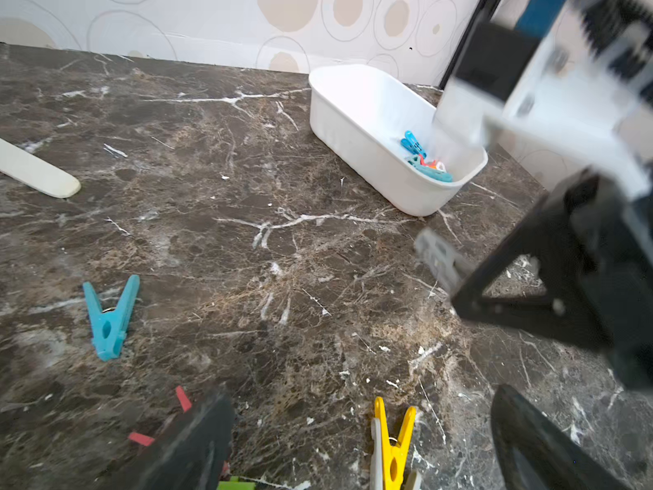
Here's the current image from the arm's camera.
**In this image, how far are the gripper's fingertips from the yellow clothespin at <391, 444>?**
~5.5 inches.

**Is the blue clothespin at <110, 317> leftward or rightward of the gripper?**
Left.

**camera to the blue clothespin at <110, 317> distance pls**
~7.3 inches.

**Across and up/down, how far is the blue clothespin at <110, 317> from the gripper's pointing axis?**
Left by 6.5 inches / down by 1.4 inches.

